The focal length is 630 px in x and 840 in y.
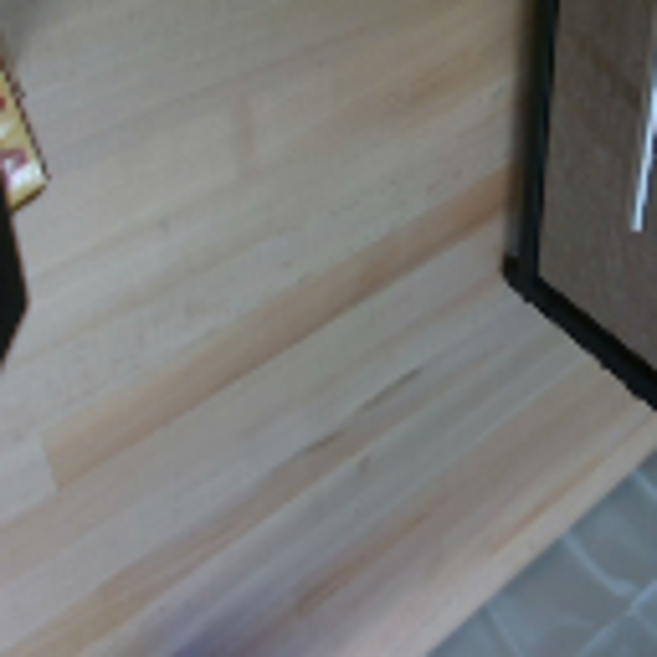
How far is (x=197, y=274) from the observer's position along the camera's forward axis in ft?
1.33

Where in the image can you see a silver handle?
(644, 156)

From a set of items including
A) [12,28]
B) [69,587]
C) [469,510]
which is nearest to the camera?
[12,28]

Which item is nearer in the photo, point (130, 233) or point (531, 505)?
point (130, 233)

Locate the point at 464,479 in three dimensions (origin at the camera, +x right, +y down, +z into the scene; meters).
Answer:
(0.136, 0.115, 0.638)

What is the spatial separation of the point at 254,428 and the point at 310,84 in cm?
18.8

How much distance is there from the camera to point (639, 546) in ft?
2.60

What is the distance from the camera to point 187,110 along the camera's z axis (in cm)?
36.9

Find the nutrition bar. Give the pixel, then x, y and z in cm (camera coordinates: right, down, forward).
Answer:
[12, 141], at (-11.5, -5.0, 23.2)

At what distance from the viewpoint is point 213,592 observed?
0.49 metres

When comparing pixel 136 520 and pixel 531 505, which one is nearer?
pixel 136 520

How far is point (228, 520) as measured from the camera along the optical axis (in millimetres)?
482

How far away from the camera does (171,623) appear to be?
48.2 cm

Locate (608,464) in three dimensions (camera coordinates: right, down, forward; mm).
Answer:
(344, 127, 790)

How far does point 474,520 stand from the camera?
0.68m

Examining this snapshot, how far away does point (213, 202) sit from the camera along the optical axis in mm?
397

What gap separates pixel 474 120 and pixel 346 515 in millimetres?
270

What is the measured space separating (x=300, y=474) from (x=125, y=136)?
0.24 m

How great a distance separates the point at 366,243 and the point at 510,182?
14.2cm
